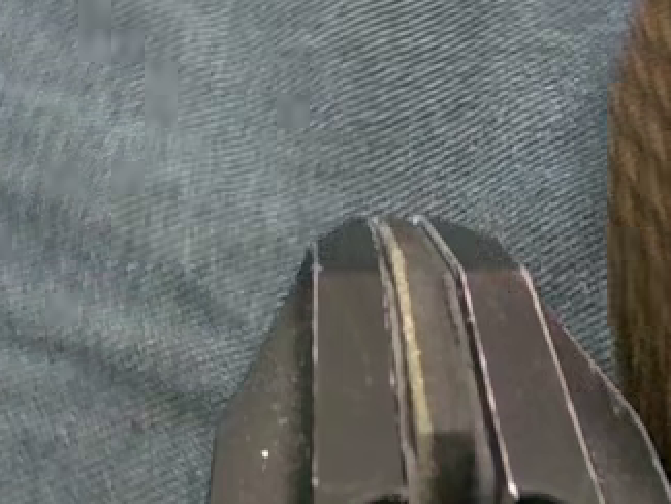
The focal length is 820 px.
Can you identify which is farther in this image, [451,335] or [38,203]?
[38,203]

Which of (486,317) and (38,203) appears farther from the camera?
(38,203)

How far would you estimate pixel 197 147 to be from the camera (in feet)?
0.318

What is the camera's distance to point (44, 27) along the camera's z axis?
0.322ft

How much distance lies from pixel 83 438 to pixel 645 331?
0.183ft

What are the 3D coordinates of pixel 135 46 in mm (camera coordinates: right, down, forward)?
(-25, -26, 100)

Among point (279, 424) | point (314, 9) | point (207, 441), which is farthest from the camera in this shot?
point (314, 9)

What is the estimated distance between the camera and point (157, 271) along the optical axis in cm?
9.0

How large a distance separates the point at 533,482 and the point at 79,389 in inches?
1.91

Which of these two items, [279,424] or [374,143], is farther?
[374,143]

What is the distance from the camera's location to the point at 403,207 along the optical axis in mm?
98

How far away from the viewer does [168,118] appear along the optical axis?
9.7 cm

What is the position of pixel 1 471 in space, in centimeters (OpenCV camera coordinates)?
(-3.3, 2.2, 8.0)

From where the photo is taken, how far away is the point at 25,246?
88 millimetres

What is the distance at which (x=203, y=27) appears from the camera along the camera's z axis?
10.3 cm

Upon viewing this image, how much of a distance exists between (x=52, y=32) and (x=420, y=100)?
0.046 metres

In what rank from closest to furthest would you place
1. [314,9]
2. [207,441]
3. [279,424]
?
[279,424], [207,441], [314,9]

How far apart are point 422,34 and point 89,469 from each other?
6.7cm

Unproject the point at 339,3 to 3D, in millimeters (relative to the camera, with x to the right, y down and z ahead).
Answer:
(0, -33, 107)

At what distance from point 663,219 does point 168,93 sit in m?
0.059

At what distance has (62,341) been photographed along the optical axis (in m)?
0.085

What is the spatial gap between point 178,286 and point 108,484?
0.072 ft

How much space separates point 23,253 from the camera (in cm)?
8.8
